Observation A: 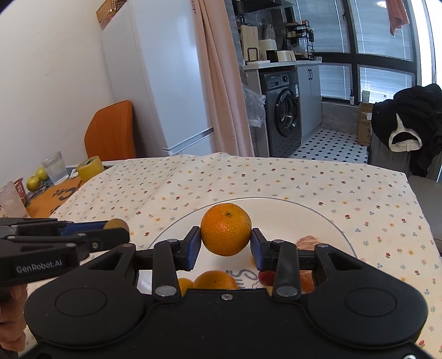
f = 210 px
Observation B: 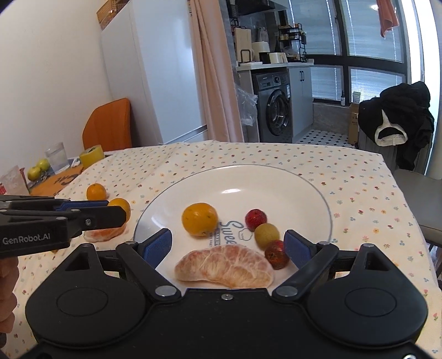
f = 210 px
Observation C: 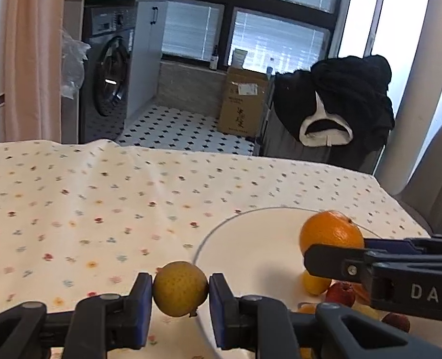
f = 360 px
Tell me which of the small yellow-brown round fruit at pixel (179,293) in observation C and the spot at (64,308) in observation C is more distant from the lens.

the spot at (64,308) in observation C

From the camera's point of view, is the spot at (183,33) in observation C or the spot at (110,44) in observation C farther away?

the spot at (183,33) in observation C

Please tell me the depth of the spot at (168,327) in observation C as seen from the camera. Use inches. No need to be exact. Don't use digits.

nine inches

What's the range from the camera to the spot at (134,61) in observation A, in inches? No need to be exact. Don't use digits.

thirty-two inches

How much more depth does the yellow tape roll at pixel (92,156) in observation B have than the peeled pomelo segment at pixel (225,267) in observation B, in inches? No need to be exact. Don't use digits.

thirteen inches

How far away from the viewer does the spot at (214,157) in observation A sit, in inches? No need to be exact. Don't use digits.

eighteen inches

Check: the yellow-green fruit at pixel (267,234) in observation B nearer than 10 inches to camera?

yes

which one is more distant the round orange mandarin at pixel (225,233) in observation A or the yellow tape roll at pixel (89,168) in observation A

the yellow tape roll

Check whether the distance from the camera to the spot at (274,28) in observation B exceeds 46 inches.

yes

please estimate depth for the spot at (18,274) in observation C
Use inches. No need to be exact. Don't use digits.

nine inches

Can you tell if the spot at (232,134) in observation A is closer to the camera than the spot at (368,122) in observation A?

yes

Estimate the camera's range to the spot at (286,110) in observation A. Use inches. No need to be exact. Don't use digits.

sixty-six inches

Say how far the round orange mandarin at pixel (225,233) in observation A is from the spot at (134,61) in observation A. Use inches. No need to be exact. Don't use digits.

forty inches

